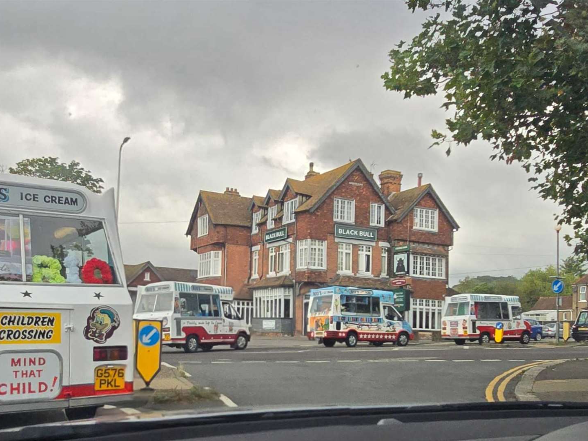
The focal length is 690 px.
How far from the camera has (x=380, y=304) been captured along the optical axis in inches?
1176

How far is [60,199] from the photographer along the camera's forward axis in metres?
7.29

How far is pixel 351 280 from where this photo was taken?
4422 centimetres

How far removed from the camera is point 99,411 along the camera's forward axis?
755 cm

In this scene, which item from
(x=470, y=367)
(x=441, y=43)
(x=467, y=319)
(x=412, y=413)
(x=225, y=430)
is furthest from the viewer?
(x=467, y=319)

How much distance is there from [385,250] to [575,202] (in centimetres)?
3504

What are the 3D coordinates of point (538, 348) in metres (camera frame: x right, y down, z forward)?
(9.11, 4.78, 25.93)

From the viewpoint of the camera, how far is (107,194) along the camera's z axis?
7.69 metres

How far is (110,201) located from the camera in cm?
772

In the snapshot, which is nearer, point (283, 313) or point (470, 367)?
point (470, 367)

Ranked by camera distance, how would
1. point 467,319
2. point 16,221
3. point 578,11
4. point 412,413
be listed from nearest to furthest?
point 412,413 → point 16,221 → point 578,11 → point 467,319

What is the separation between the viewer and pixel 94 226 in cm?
751

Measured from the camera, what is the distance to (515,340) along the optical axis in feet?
117

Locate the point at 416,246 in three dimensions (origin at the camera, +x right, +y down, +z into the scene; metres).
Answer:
(8.34, 1.76, 47.20)

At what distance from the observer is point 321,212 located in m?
44.0

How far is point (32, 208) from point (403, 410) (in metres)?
5.53

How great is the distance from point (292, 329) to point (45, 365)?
1440 inches

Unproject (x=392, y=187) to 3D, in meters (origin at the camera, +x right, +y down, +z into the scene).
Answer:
(7.19, -2.41, 50.84)

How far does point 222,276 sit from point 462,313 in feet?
70.0

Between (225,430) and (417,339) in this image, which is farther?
(417,339)

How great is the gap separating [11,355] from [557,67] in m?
6.87

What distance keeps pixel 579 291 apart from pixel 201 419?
254ft

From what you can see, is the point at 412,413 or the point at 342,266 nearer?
the point at 412,413
